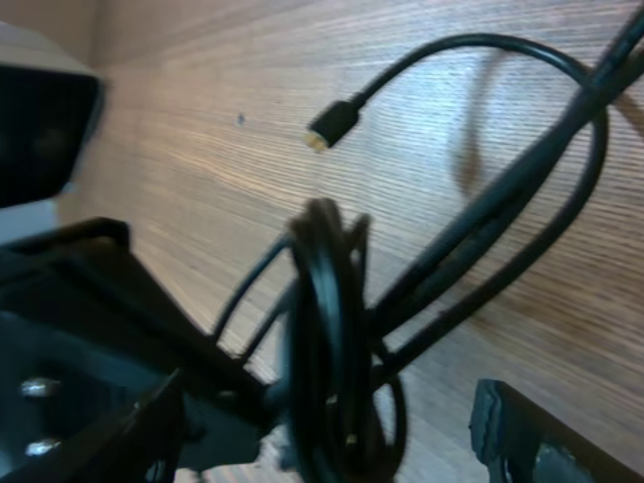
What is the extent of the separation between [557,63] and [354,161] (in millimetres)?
123

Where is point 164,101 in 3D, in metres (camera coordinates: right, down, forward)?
(-0.178, -0.159, 0.495)

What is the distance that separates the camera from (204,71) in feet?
1.39

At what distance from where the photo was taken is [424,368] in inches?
8.97

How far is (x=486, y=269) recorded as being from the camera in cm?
20.3

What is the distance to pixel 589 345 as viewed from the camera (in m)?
0.17

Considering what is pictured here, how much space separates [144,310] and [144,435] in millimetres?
59

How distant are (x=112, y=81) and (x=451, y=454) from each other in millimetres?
660

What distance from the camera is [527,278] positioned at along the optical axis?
0.619 ft

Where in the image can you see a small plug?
(329,128)

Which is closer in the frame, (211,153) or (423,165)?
(423,165)

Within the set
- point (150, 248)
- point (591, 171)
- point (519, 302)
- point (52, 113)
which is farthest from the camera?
point (150, 248)

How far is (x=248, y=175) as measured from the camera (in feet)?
1.18

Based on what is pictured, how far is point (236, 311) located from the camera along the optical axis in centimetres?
36.7

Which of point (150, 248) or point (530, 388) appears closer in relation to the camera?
point (530, 388)

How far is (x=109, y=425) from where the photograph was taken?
69 millimetres

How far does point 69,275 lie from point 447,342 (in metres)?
0.17

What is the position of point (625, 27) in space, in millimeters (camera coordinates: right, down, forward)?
(117, -83, 162)
